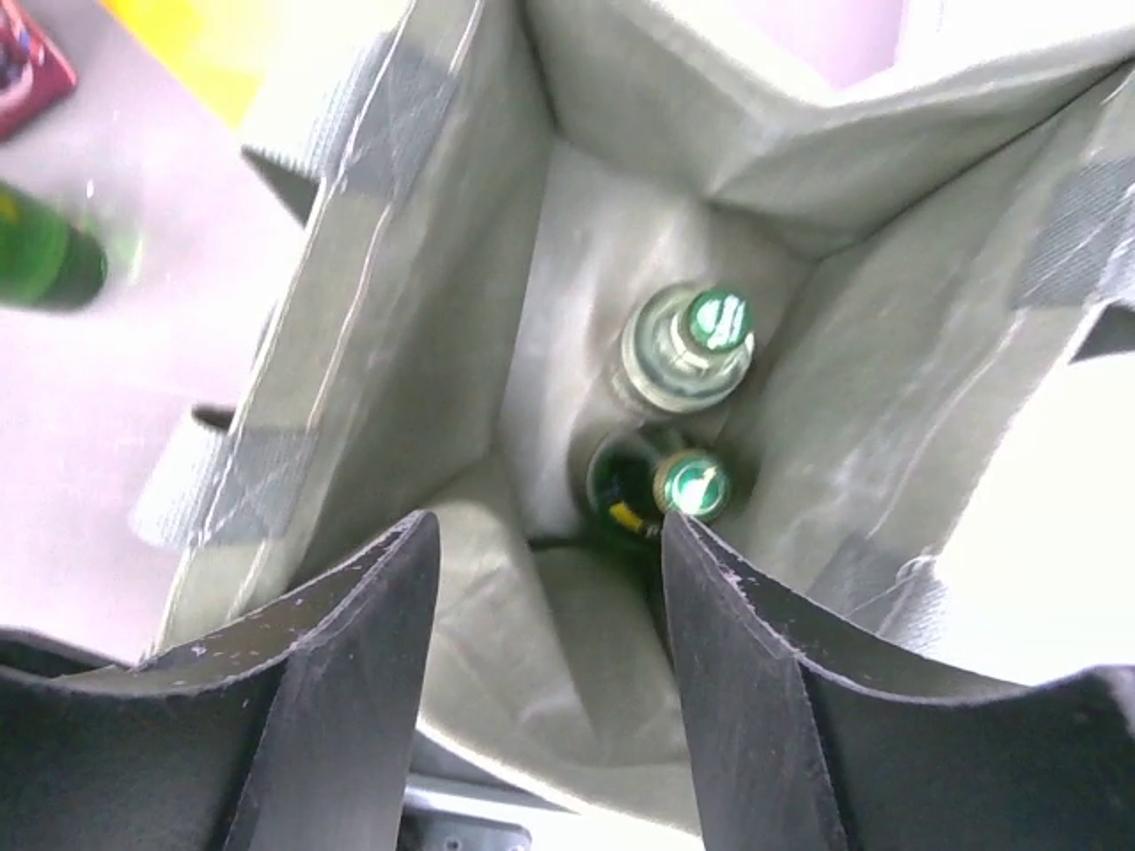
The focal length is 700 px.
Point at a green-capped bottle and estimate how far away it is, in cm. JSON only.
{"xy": [687, 344], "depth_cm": 31.0}
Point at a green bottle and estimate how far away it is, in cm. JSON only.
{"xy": [54, 265], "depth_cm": 39.7}
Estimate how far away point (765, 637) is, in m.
0.08
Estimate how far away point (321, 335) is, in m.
0.19
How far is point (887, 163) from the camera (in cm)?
28.4
